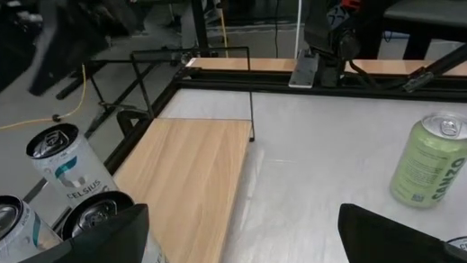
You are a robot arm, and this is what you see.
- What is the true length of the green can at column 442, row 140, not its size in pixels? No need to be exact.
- roughly 13 cm
